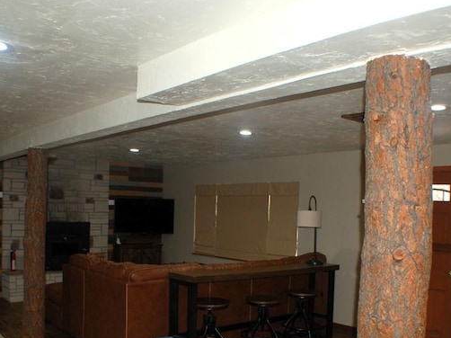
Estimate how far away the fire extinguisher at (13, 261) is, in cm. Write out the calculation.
Edge pixels: (13, 250), (13, 271)
True size: about 33.8 cm
Size in pixels = 271 - 250 = 21 px
Focal length: about 460 px
Distance = focal length * true size / size in pixels = 460 * 33.8 / 21 = 740.4 cm
